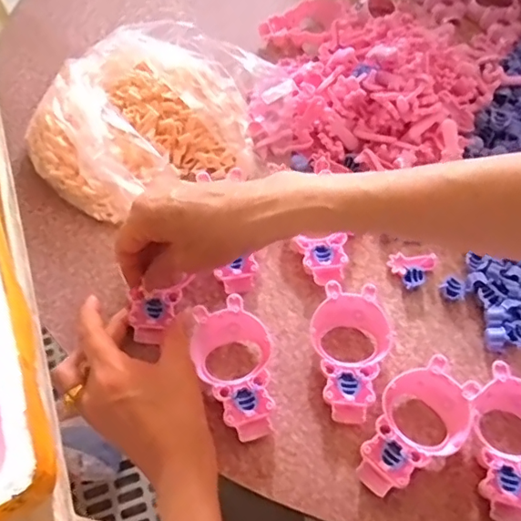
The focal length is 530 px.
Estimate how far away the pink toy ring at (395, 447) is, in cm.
38.0
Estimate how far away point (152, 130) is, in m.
0.46
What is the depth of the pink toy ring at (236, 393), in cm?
39.7
